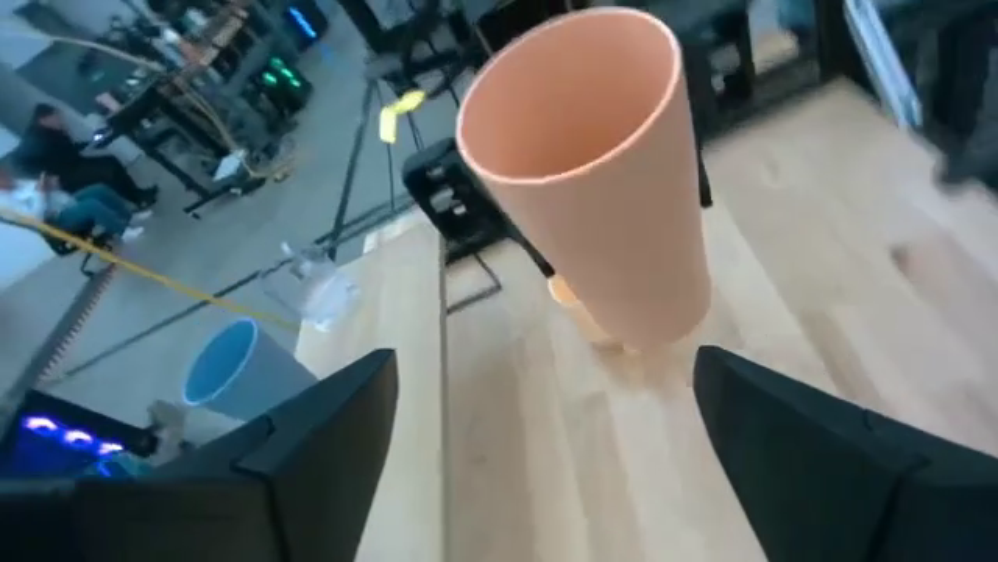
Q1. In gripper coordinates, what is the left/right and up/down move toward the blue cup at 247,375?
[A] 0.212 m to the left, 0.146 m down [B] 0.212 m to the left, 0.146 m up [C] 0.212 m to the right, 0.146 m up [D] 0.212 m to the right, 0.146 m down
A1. [A] 0.212 m to the left, 0.146 m down

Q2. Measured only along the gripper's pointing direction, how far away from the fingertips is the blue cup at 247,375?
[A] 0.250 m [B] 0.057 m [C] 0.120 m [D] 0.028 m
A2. [A] 0.250 m

